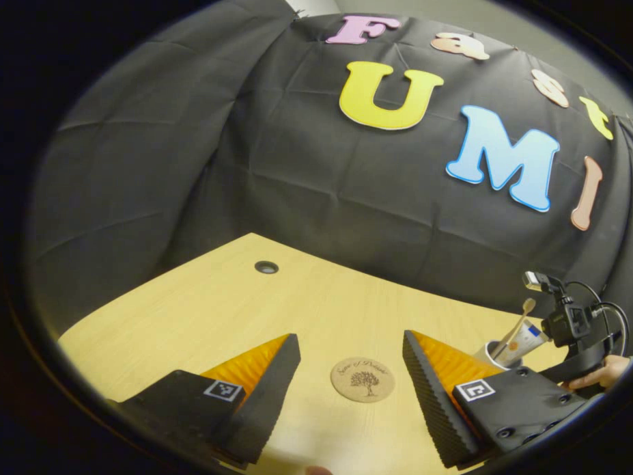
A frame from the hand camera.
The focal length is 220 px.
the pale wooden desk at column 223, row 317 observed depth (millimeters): 346
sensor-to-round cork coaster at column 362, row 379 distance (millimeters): 271
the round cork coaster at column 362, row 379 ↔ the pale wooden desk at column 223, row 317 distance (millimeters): 264
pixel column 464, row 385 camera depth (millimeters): 54
